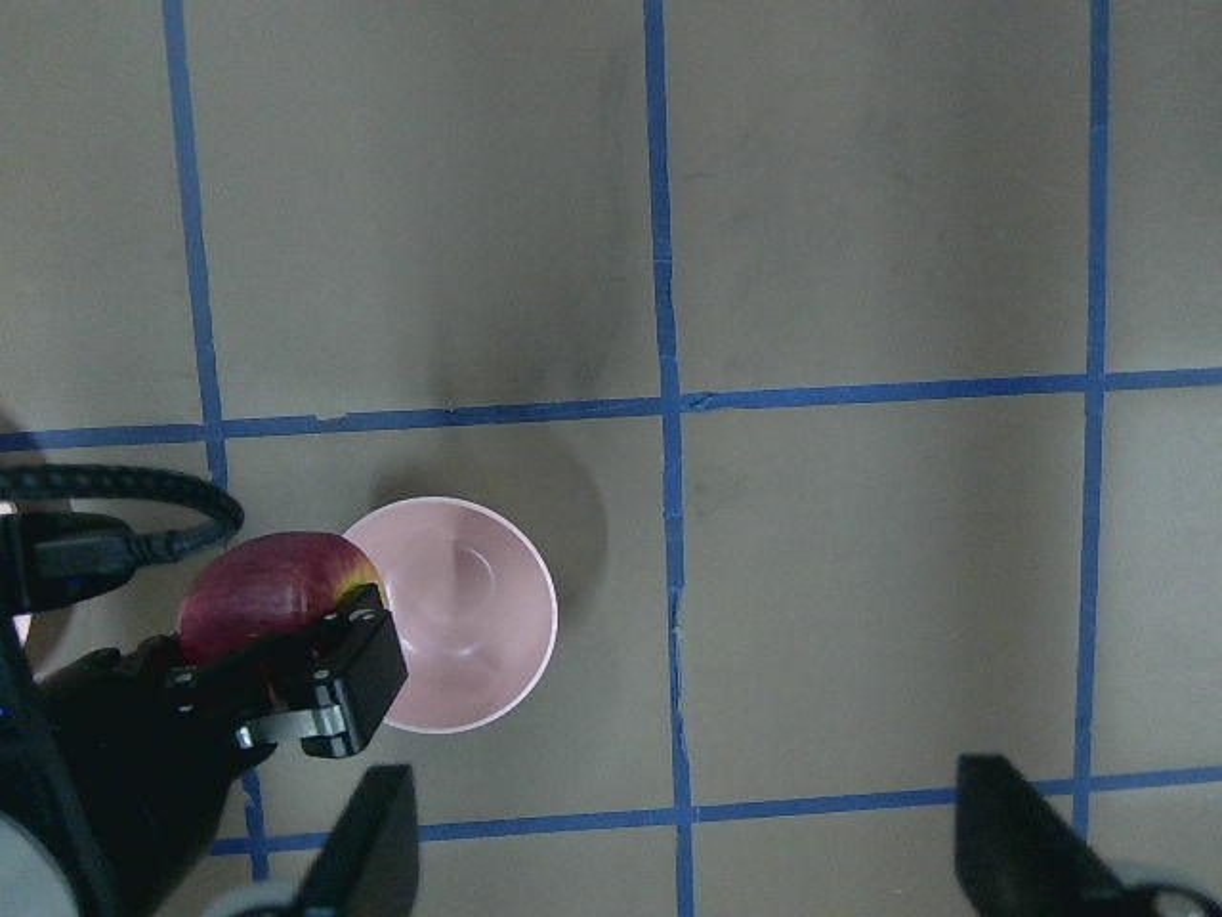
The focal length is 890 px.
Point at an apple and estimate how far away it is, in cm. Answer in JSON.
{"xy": [277, 581], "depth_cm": 31.1}
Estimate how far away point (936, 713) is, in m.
0.507
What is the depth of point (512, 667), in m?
0.478
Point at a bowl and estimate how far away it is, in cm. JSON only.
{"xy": [464, 577], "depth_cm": 48.4}
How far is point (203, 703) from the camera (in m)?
0.265
